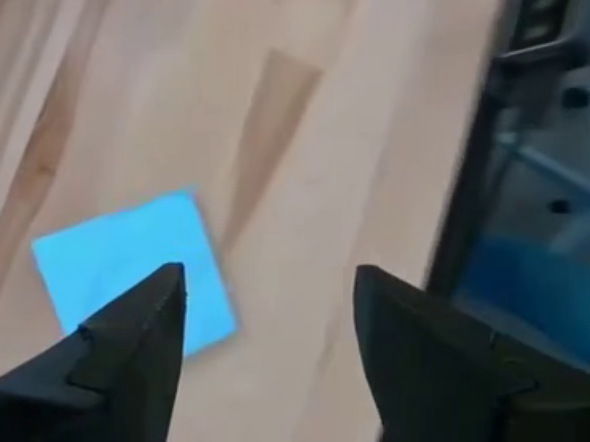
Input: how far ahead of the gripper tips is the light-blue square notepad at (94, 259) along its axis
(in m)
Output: 0.118
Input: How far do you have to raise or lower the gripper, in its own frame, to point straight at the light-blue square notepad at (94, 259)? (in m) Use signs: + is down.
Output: 0.051
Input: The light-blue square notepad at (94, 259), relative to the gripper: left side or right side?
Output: left
